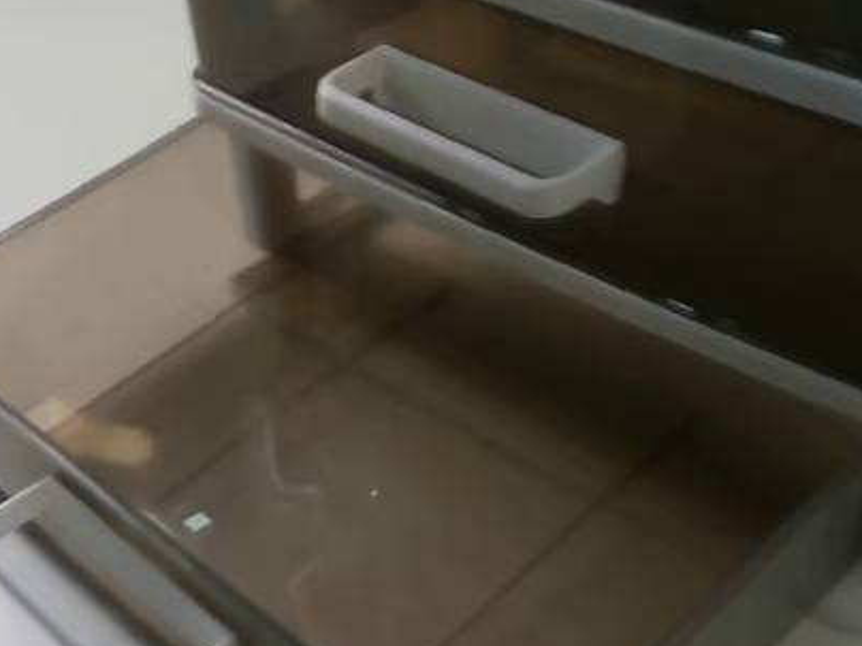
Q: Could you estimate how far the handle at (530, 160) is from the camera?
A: about 0.411 m
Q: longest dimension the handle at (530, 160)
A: about 0.104 m
